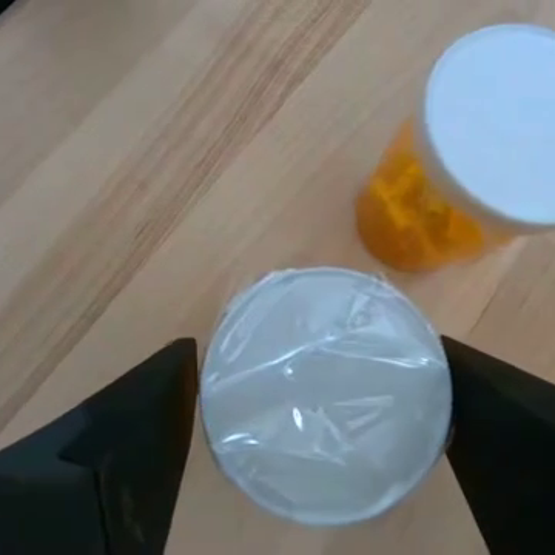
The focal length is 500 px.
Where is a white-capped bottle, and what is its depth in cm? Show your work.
Position in the image: (327, 392)
Edge pixels: (326, 267), (326, 524)
Apparent span = 524 - 267 = 257 px
Physical span ≈ 4.7 cm
Depth = focal length * physical span / apparent span = 500 * 4.7 / 257 = 9.1 cm
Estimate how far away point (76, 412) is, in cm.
7.0
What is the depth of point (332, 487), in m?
0.09
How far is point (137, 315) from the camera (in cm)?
14.6
